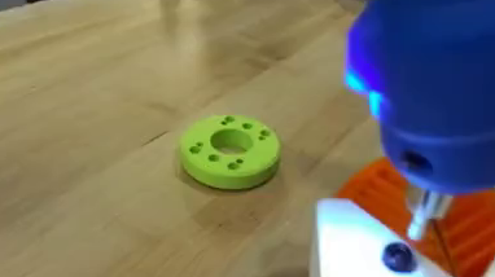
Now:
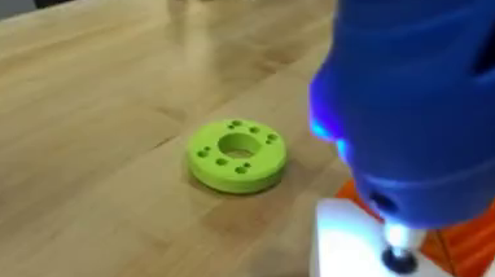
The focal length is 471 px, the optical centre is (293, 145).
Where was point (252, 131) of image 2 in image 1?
[244, 127]
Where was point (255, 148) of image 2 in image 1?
[248, 144]
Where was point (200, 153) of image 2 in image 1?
[192, 149]
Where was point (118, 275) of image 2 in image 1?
[108, 271]
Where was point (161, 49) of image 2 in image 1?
[153, 45]
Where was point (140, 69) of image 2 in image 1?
[132, 64]
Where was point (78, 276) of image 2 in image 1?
[67, 273]
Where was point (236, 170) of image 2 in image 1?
[229, 166]
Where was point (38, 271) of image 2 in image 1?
[26, 267]
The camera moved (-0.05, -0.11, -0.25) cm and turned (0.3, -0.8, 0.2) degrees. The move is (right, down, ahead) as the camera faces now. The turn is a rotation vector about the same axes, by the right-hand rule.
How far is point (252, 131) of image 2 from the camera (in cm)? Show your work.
Match in image 1: (244, 127)
Lens distortion: small
With the camera's turn undone = (244, 127) rotated by (-0.3, 0.8, -0.2) degrees = (251, 130)
Parallax in x = 251 - 252 = -1 px, too small to triangulate
Estimated depth: about 44.6 cm
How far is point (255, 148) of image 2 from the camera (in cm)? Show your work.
Match in image 1: (248, 144)
Lens distortion: small
With the camera's turn undone = (248, 144) rotated by (-0.3, 0.8, -0.2) degrees = (255, 147)
Parallax in y = 147 - 148 = -1 px, too small to triangulate
Estimated depth: about 43.4 cm
